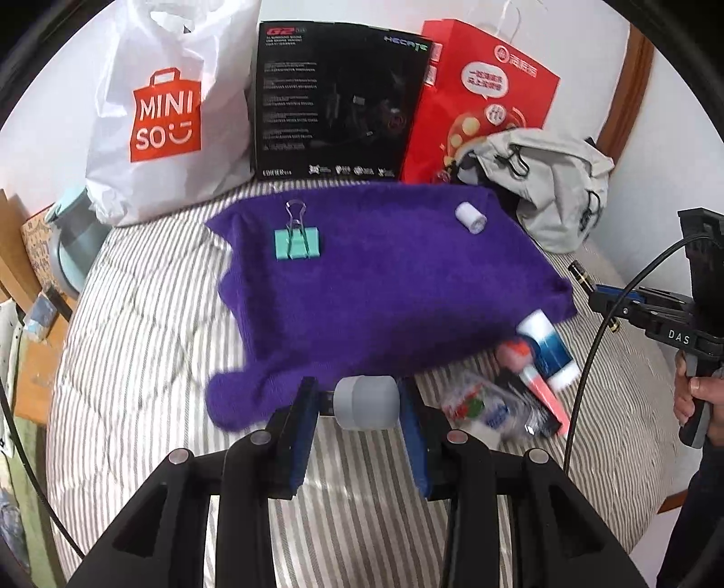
distant one of the grey cap at [367, 401], the spot at pixel [569, 266]: The spot at pixel [569, 266]
the green binder clip at [297, 242] depth from viewpoint: 10.0 in
spatial distance the spot at pixel [569, 266] to the grey cap at [367, 401]: 8.8 in
3D dist the green binder clip at [297, 242] to the spot at pixel [400, 359]: 5.8 in
shallower of the spot at pixel [416, 222] and the spot at pixel [409, 291]: The spot at pixel [409, 291]
distant one of the spot at pixel [400, 359], the spot at pixel [146, 171]: The spot at pixel [146, 171]
extra camera distance the spot at pixel [359, 294] compared to the spot at pixel [257, 335]: 2.8 in
real distance the spot at pixel [359, 294] to the spot at pixel [409, 291]: 1.9 in
